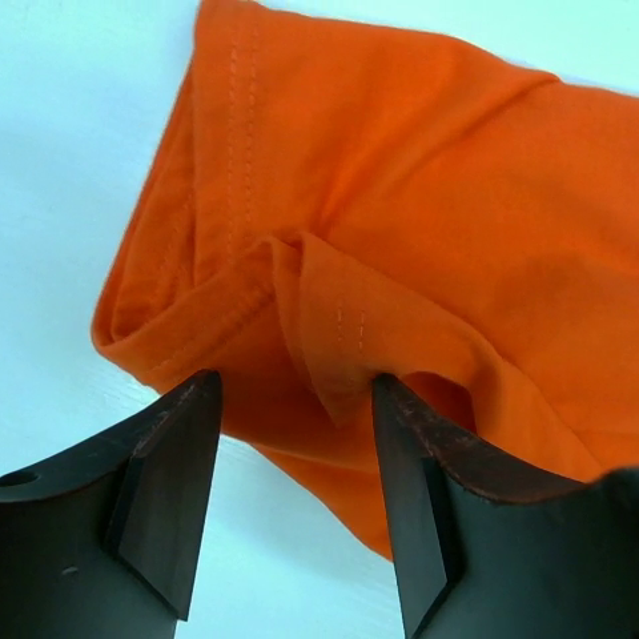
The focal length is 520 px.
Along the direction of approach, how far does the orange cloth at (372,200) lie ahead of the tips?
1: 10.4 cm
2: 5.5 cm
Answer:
2
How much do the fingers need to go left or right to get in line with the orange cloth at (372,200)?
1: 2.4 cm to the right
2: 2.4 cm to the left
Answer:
1
